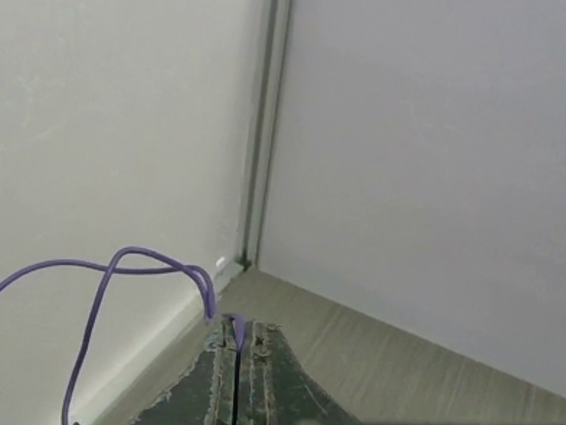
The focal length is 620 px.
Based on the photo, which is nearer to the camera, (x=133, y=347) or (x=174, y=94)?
(x=174, y=94)

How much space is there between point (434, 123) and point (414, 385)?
0.316 meters

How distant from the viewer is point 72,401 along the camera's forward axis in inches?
25.56

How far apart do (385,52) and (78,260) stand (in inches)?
16.45

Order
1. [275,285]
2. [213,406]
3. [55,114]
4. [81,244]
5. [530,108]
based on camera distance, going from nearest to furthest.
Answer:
[213,406] < [55,114] < [81,244] < [530,108] < [275,285]

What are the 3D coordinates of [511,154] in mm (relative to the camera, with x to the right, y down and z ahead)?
(259, -64, 722)

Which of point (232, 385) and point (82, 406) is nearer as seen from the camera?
point (232, 385)

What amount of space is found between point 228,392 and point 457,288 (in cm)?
76.8

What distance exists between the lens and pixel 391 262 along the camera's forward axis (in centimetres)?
85.0

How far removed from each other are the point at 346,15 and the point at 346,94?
93mm

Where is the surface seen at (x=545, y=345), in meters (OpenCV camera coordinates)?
(0.336, 0.171, 0.799)

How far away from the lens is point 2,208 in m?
0.471

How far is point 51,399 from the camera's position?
613 millimetres

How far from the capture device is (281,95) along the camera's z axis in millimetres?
821

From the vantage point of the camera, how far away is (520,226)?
75.1cm

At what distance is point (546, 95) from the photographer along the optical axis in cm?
68.2

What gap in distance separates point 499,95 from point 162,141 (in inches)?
14.60

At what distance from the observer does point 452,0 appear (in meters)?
0.685

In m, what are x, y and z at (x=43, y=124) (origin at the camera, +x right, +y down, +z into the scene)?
(-0.187, -0.068, 0.484)

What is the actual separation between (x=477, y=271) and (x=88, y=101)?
52.2 cm

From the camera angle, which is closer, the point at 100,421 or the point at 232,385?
the point at 232,385

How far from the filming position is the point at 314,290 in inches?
35.99

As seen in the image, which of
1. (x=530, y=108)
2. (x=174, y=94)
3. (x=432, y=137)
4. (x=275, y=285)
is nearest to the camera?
(x=174, y=94)
